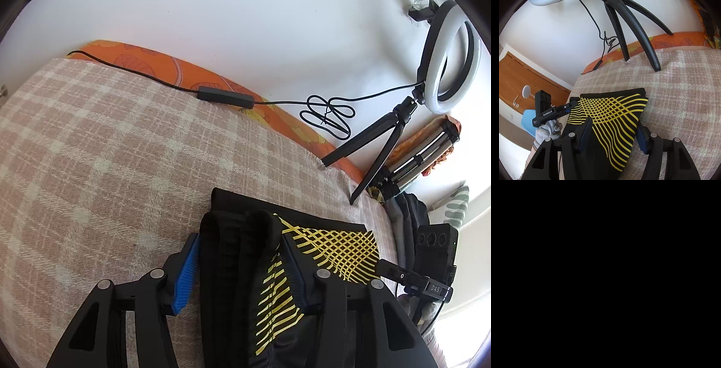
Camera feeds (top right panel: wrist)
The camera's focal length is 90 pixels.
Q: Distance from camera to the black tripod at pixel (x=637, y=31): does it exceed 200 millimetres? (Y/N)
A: N
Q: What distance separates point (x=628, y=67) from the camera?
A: Around 181 millimetres
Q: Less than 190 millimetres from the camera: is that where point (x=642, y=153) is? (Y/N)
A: Y
